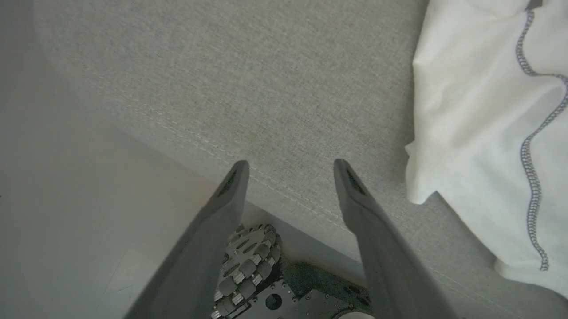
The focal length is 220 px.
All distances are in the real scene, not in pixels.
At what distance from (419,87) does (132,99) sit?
8.37 inches

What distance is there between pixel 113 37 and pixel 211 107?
0.301ft

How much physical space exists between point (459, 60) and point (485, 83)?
0.089ft

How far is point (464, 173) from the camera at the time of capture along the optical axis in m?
0.162

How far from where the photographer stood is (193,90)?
158 millimetres

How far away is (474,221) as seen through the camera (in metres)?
0.166

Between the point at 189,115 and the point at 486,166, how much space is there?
22.9 cm

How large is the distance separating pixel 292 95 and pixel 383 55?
2.88 inches

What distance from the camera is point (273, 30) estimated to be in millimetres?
157

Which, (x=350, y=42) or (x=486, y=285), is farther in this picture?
(x=486, y=285)

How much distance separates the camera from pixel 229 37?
157mm

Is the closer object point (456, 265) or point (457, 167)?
point (457, 167)

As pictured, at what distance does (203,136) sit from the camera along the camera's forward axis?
0.521 feet

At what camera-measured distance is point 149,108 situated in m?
0.162

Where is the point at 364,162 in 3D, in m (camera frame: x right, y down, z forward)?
(0.061, 0.008, 0.163)

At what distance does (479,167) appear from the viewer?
16.2 cm

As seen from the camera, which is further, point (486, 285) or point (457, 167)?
point (486, 285)

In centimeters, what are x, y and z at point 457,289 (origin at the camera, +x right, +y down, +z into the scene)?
(15.4, 12.2, 18.2)

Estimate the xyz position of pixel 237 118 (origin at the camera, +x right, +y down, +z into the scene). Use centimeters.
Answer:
(-3.3, -2.4, 15.8)

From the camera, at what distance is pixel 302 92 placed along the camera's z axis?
15.8cm

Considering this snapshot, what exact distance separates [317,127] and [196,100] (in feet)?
0.295
